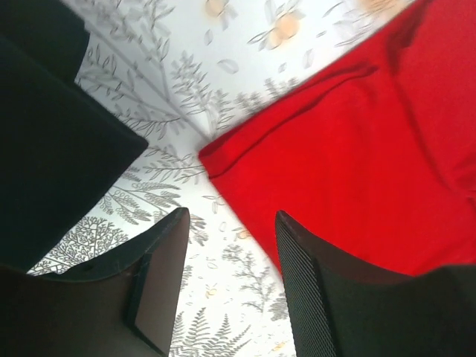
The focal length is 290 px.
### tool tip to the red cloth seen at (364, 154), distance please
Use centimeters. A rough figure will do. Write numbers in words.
thirteen centimetres

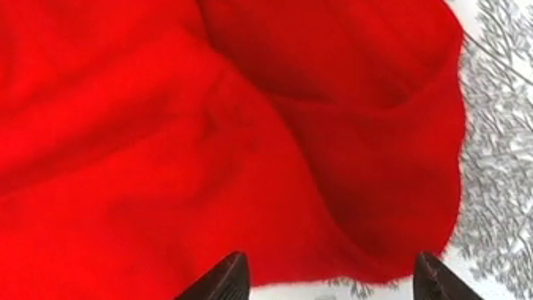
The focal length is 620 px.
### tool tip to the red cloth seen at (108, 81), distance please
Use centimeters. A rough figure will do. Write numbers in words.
nine centimetres

